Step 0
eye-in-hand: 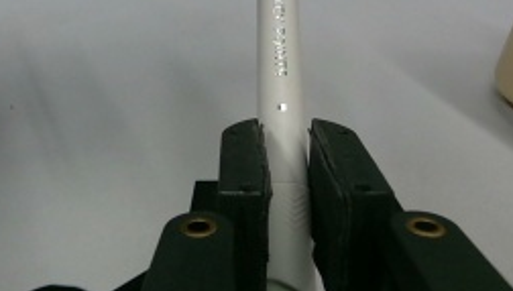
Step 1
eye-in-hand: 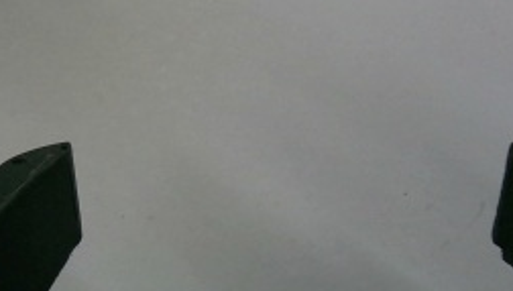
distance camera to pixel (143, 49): 18.5 cm
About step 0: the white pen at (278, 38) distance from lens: 10.5 cm
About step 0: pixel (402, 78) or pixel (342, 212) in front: pixel (342, 212)
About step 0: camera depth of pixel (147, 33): 29.3 cm
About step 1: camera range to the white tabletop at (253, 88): 17.3 cm
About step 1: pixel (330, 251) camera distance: 13.6 cm
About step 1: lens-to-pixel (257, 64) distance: 18.1 cm
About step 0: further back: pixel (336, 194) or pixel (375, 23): pixel (375, 23)
